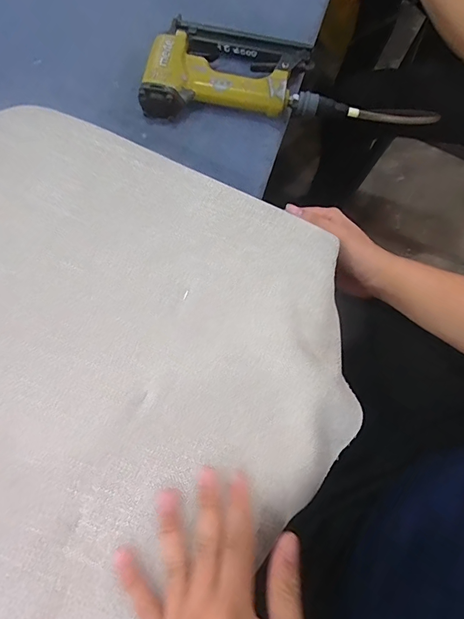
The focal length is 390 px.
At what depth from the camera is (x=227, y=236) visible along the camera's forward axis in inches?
15.19

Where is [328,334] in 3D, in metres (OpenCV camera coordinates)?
(0.093, 0.024, 0.376)

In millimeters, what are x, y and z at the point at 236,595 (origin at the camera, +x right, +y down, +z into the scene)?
(3, 197, 270)

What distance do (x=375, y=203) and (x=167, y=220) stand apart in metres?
1.120

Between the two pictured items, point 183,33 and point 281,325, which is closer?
point 281,325

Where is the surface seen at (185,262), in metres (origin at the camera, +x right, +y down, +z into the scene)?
(-0.044, -0.044, 0.371)

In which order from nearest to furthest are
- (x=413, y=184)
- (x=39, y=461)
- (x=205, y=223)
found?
(x=39, y=461) → (x=205, y=223) → (x=413, y=184)

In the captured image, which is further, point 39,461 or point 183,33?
point 183,33

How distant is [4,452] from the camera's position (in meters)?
0.313

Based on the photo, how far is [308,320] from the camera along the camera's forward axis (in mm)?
371

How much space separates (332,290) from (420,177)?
1.230 m

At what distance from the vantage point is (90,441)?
322 mm

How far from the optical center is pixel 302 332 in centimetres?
36.5

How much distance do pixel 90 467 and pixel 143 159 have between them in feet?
0.972

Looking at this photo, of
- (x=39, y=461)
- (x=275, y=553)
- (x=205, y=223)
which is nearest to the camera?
(x=275, y=553)

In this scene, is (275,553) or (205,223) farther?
(205,223)

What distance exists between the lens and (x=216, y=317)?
1.186 feet

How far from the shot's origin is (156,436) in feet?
1.081

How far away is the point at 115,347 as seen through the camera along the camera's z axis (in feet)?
1.115

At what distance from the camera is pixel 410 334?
501 millimetres

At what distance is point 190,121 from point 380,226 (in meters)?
0.993

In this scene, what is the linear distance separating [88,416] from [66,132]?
0.279 m

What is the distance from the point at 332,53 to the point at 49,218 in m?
1.474
